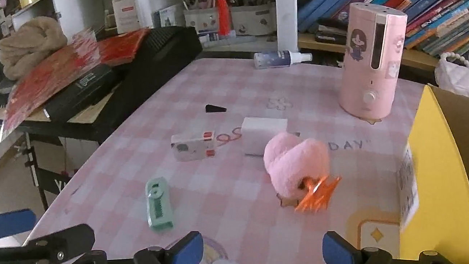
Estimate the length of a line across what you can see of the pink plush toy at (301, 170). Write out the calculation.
Real size ≈ 6.0 cm
Endpoints: (272, 183), (329, 159)
Apparent size = sqrt((329 - 272)^2 + (183 - 159)^2) = 62 px
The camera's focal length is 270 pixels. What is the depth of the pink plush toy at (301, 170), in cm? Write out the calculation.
Distance from the camera = focal length * real size / apparent size = 270 * 6.0 / 62 = 26.1 cm
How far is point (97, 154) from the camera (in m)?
0.35
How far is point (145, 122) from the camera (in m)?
0.40
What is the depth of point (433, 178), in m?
0.18
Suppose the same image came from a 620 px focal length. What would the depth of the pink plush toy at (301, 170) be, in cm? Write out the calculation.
Distance from the camera = focal length * real size / apparent size = 620 * 6.0 / 62 = 60.0 cm
